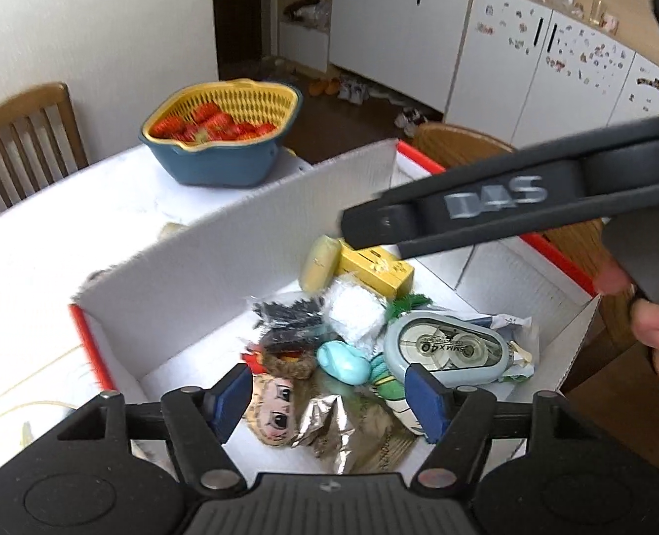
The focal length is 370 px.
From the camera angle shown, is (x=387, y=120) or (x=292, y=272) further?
(x=387, y=120)

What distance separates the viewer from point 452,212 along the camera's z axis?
0.314 feet

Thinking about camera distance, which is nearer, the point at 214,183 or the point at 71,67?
the point at 214,183

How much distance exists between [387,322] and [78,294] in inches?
8.37

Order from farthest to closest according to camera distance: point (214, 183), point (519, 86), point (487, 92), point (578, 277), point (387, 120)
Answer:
point (387, 120) > point (487, 92) > point (519, 86) > point (214, 183) > point (578, 277)

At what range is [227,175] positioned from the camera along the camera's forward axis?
38.3cm

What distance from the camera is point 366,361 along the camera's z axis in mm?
234

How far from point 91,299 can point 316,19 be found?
2.708m

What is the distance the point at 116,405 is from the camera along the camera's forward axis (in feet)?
0.270

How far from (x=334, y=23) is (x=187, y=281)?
8.150ft

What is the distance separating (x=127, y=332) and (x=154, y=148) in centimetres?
22.5

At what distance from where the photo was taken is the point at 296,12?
7.717 ft

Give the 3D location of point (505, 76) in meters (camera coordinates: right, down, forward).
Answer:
(0.842, -0.929, 1.458)

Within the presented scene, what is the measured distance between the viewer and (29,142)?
77.1cm

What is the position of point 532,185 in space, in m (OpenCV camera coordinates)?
(0.048, -0.020, 0.077)

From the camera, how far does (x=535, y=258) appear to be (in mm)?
241

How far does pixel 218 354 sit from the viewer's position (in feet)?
0.917

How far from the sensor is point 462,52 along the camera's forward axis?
1.564 m

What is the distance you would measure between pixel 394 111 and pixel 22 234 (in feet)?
7.470

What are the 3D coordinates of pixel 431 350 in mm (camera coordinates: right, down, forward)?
(64, 51, 220)

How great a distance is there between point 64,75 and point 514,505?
1250mm

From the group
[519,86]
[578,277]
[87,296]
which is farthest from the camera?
[519,86]

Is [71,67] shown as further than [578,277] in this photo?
Yes
